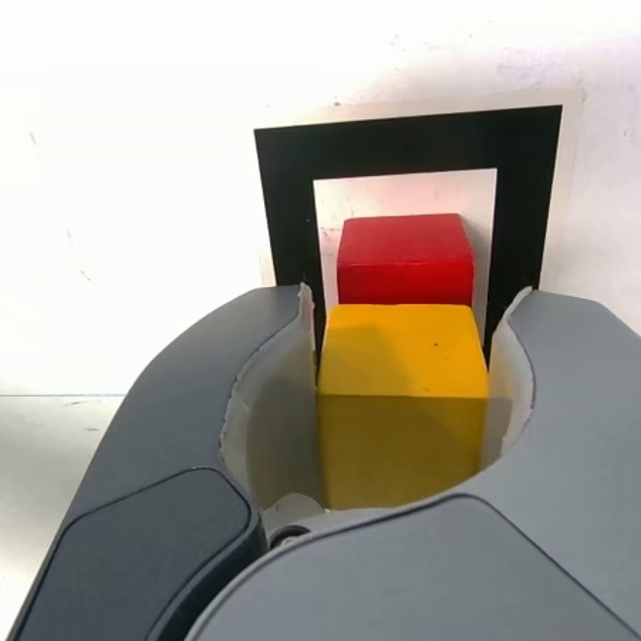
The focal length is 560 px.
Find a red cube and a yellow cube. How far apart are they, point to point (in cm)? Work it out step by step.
Red cube: at (402, 259), depth ≈ 16.3 cm
Yellow cube: at (402, 375), depth ≈ 13.0 cm
Gap in the image plane ≈ 3.3 cm
Depth gap = 16.3 - 13.0 = 3.3 cm
Total distance = sqrt(gap in the image plane^2 + depth gap^2) = sqrt(3.3^2 + 3.3^2) = 4.7 cm
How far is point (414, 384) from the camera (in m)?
0.13
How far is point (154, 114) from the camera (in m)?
0.18
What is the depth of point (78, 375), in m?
0.25
